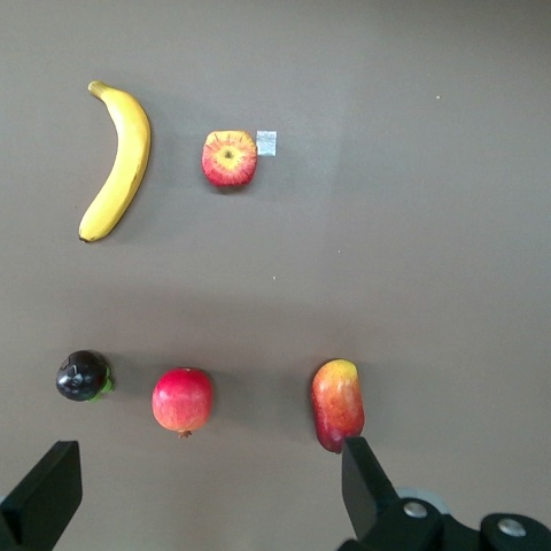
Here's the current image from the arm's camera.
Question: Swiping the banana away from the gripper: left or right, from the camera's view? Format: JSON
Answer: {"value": "left"}

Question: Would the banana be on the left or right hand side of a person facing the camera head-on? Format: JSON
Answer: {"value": "right"}

